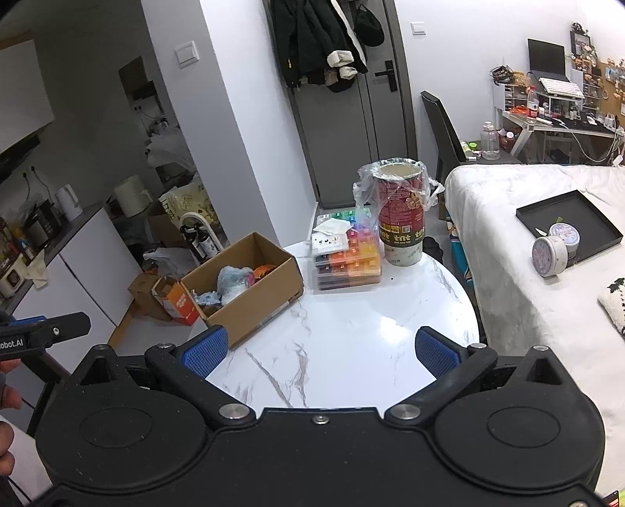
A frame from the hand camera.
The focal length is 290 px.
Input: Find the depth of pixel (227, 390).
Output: Around 0.45 m.
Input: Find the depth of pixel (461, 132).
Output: Around 1.71 m.
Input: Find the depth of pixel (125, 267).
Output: Around 1.67 m.
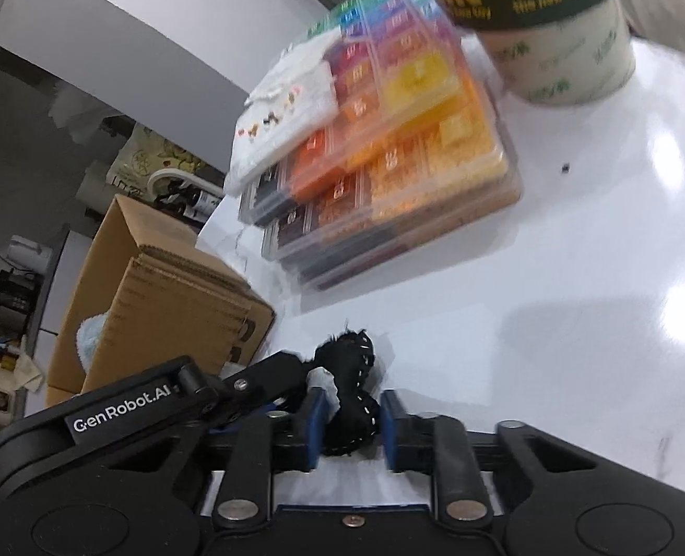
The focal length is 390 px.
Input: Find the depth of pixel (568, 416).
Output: Around 0.11 m.
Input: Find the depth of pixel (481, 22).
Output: Around 0.14 m.
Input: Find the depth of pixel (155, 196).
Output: Around 1.00 m.
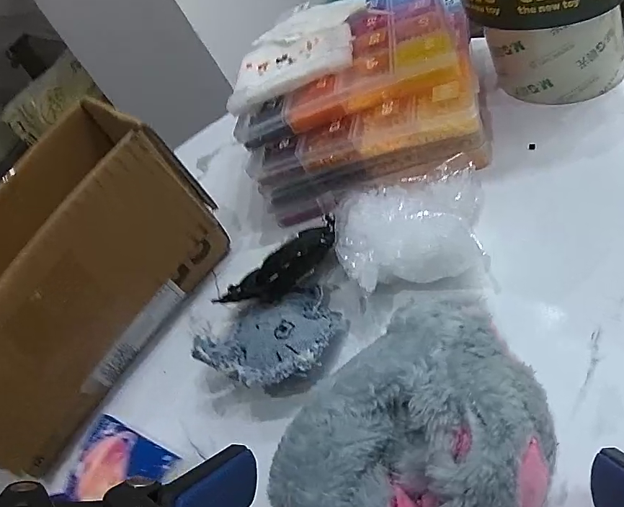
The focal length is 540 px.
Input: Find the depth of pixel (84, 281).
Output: Around 0.26 m.
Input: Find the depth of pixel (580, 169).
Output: Around 0.24 m.
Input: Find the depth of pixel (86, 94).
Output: Around 1.02 m.
